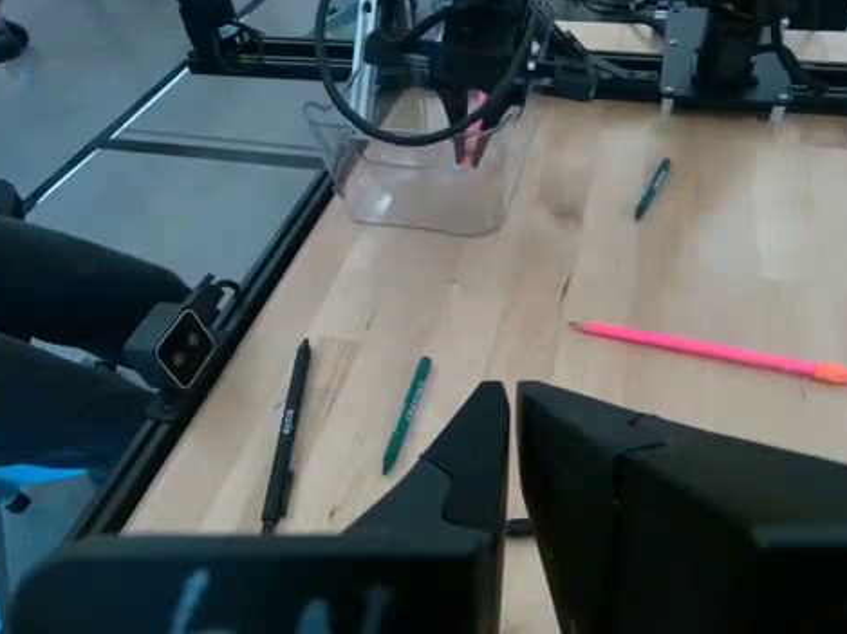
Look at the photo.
* **the black pen at column 289, row 425 vert. offset from the gripper's centerline, wrist cam:** Down: 15.3 centimeters
* **fingertip-to-long pink pencil at column 831, row 372 lateral offset:** Right: 23.3 centimeters
* **the black pen at column 289, row 425 left-right relation to gripper:** Left
* **the dark green pen at column 425, row 362 horizontal offset from tool tip:** Left: 3.9 centimeters
